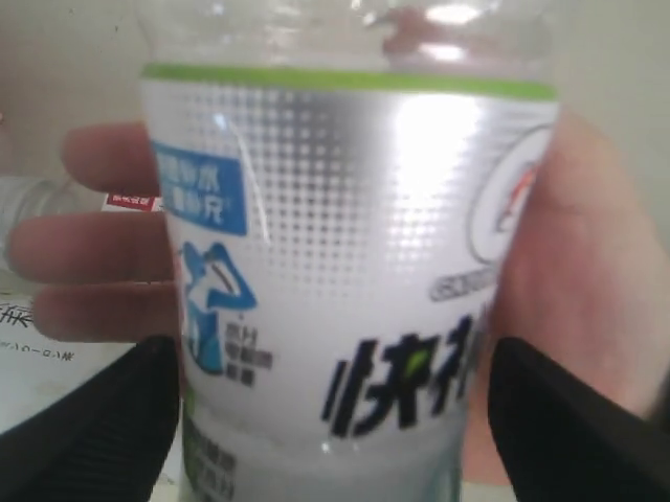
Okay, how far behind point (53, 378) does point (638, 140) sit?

Approximately 48 millimetres.

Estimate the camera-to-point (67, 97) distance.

Approximately 249 millimetres.

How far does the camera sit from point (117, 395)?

Approximately 83 millimetres.

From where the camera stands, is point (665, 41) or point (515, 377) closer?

Point (515, 377).

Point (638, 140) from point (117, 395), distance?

Approximately 249 millimetres.

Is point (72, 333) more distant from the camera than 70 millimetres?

Yes.

